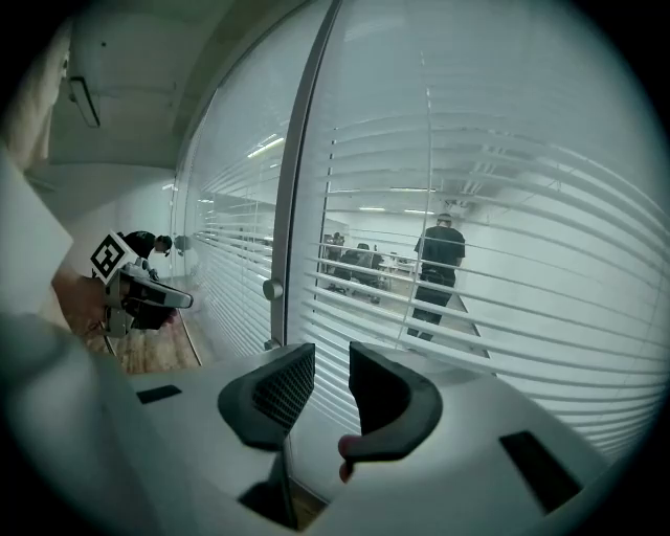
Checking: how far is the spot at (427, 207) from my camera right now?
A) 12.5 cm B) 26.5 cm
A
is the spot at (310, 222) further away than 10 cm from cam
A) No B) Yes
B
How far off is the spot at (348, 184) from whoever took this picture?
A) 4.4 cm B) 2.3 cm C) 16.6 cm D) 8.5 cm
C
In this photo, does the spot at (408, 318) lie less than 40 cm from the point the shot was taken from?
A) No B) Yes
B
Can you tell how far the spot at (473, 211) is from the camera?
A) 2.0 cm B) 5.9 cm C) 3.5 cm D) 10.3 cm
D
